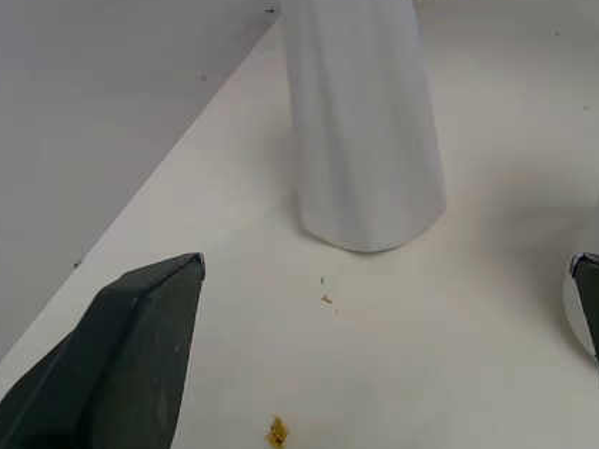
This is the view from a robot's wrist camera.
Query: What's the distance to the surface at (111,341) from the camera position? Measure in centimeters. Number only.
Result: 6.9
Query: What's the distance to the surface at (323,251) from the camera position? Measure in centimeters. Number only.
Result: 29.6
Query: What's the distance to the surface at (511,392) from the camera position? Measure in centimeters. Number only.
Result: 22.6
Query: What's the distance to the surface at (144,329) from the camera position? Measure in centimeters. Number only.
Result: 7.5
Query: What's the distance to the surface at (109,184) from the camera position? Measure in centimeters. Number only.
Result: 36.9
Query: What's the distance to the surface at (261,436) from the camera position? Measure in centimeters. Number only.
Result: 23.6
